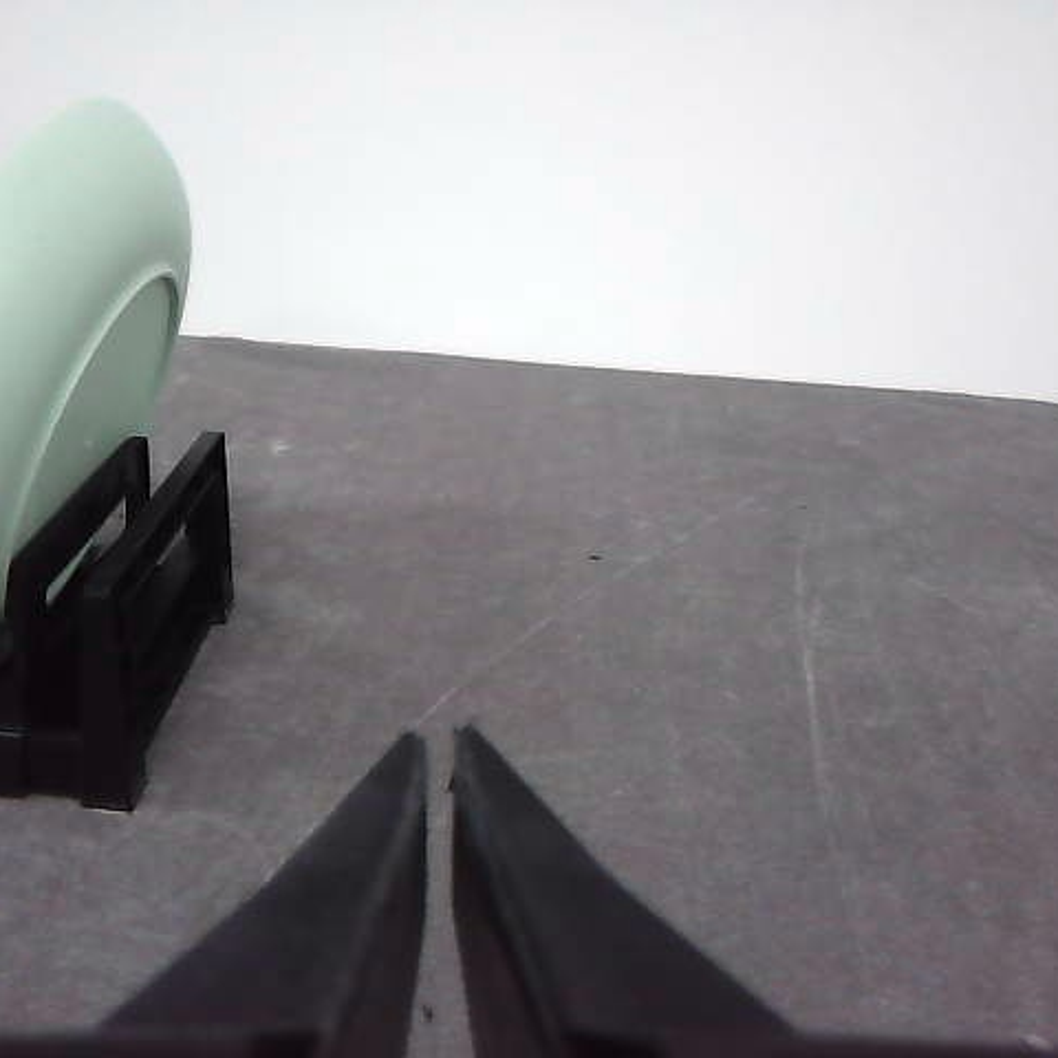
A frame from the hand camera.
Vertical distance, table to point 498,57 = 7.6 in.
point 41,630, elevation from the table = 2.0 in.
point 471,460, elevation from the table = 0.0 in.
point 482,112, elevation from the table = 6.4 in.
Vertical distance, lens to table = 8.8 in.
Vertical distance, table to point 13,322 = 5.9 in.
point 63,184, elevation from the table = 7.0 in.
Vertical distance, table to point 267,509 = 0.0 in.
